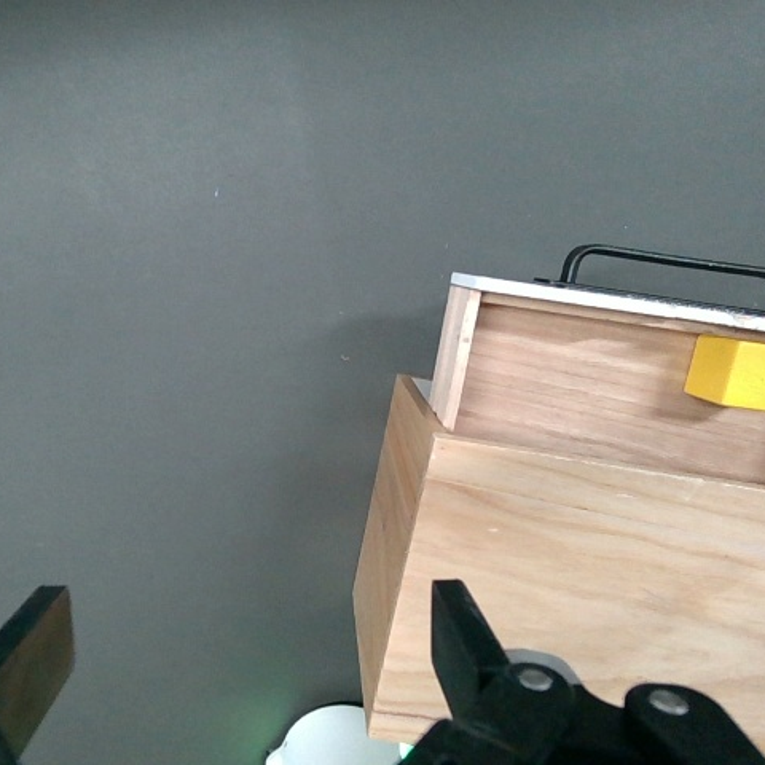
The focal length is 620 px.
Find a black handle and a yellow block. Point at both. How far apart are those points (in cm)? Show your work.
Black handle: at (569, 266), depth ≈ 44.5 cm
Yellow block: at (732, 373), depth ≈ 44.0 cm
Gap in the image plane ≈ 13.9 cm
Depth gap = 44.5 - 44.0 = 0.5 cm
Distance = sqrt(gap in the image plane^2 + depth gap^2) = sqrt(13.9^2 + 0.5^2) = 13.9 cm
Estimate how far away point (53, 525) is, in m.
0.687
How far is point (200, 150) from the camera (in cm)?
58.7
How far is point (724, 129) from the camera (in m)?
0.564
